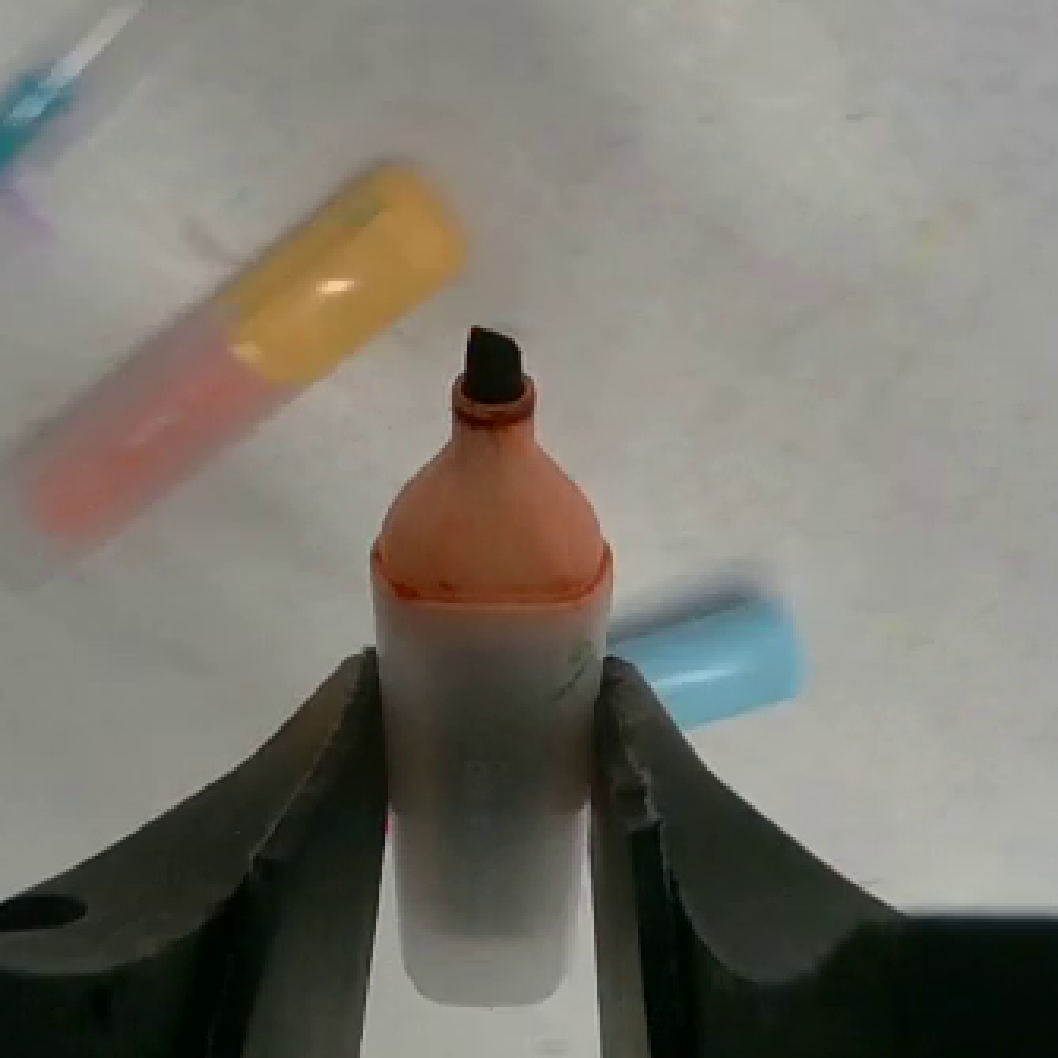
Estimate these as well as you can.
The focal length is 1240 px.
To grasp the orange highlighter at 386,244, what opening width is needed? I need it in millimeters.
26
